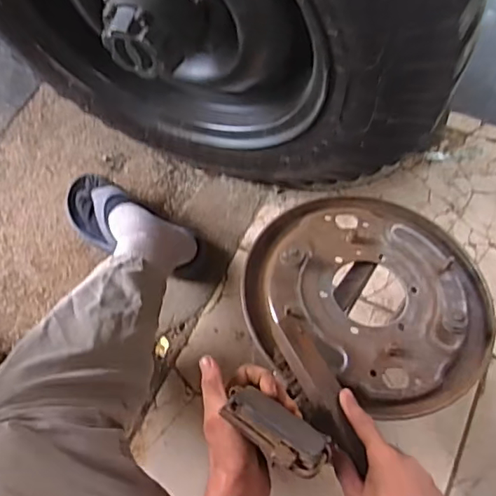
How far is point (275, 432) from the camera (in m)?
0.414
